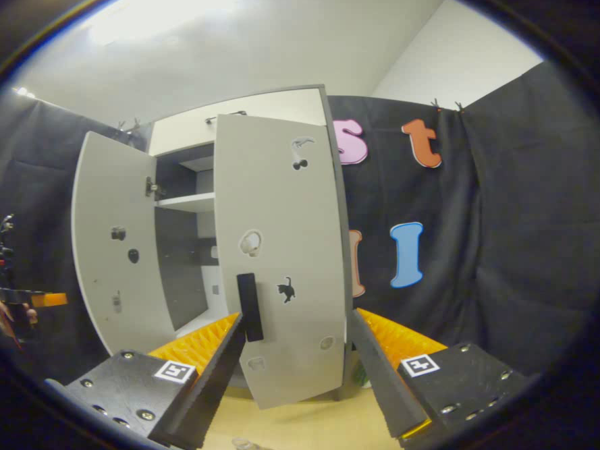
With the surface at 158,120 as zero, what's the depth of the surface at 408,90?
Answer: Roughly 903 mm farther from the camera.
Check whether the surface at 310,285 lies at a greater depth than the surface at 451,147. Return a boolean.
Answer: False
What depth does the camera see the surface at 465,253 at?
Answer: Around 817 mm.
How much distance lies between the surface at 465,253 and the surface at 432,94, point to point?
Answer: 1308 mm
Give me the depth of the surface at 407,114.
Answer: I'd say 852 mm.
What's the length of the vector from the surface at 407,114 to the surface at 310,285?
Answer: roughly 1021 mm
